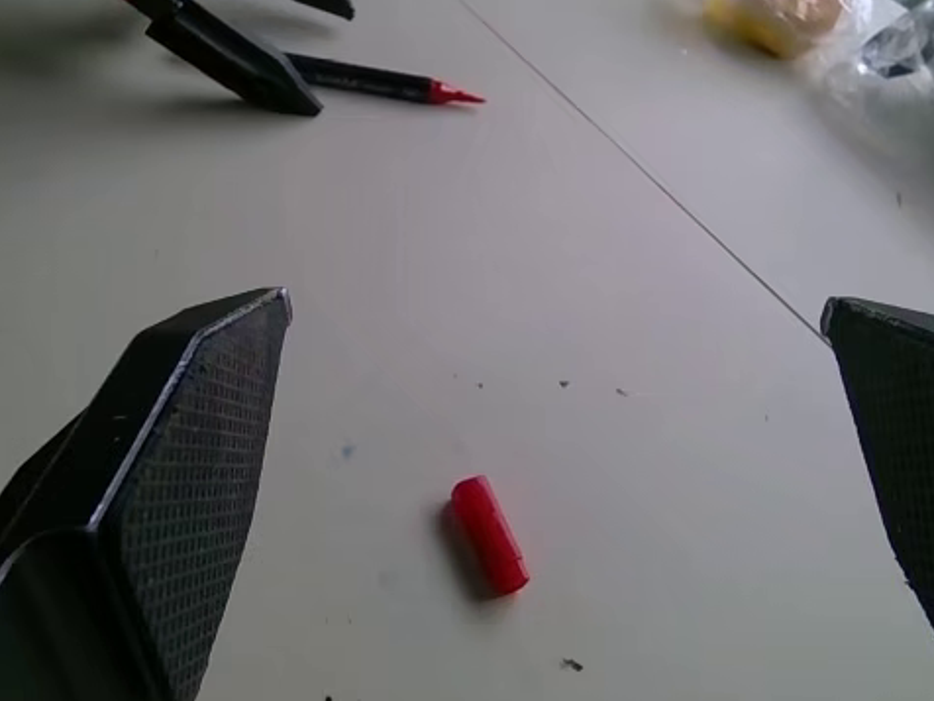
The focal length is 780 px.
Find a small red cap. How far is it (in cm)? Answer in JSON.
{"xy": [475, 505], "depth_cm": 22.5}
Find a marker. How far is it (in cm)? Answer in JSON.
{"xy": [322, 73], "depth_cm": 35.2}
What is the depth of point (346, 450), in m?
0.235
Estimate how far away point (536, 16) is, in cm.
45.6
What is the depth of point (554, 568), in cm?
22.4
